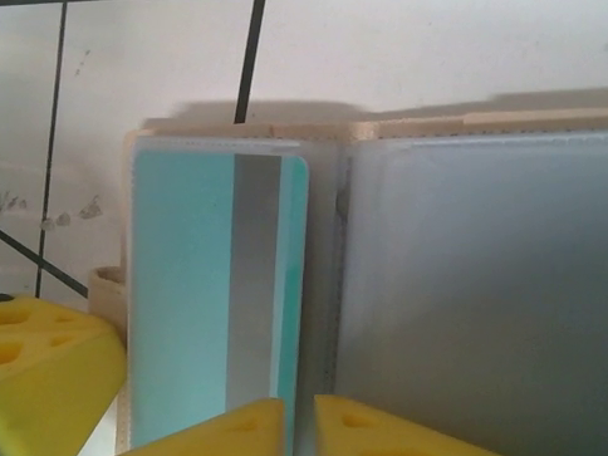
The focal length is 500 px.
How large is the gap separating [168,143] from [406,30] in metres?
0.058

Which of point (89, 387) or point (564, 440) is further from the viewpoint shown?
point (89, 387)

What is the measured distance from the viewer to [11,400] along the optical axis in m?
0.107

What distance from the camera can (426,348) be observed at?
85 mm

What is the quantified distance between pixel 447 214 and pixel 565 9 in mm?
36

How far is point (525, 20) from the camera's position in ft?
0.269

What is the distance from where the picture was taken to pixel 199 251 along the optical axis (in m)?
0.108

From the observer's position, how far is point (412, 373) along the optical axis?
87 millimetres

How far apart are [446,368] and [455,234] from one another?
0.023 m

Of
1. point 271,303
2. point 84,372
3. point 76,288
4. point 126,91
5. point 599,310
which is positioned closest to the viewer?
point 599,310

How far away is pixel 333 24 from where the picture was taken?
0.105 meters

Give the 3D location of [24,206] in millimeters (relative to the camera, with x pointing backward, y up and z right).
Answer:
(-201, 9, -116)

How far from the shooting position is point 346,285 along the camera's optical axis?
94 mm

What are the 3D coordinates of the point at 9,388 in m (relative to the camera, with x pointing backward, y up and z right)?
(-0.106, -0.036, -0.065)

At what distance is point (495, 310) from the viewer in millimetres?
78

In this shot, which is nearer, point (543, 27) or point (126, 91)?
point (543, 27)

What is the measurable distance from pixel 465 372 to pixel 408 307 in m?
0.014

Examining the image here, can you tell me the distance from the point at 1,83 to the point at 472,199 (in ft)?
0.707

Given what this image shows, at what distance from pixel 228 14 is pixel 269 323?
7.9 cm

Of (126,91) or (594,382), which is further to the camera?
(126,91)

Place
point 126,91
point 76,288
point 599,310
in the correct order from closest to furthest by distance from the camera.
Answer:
point 599,310
point 126,91
point 76,288

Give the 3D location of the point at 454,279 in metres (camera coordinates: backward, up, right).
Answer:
(-0.082, -0.008, 0.025)

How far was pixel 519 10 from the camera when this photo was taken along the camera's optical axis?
83mm
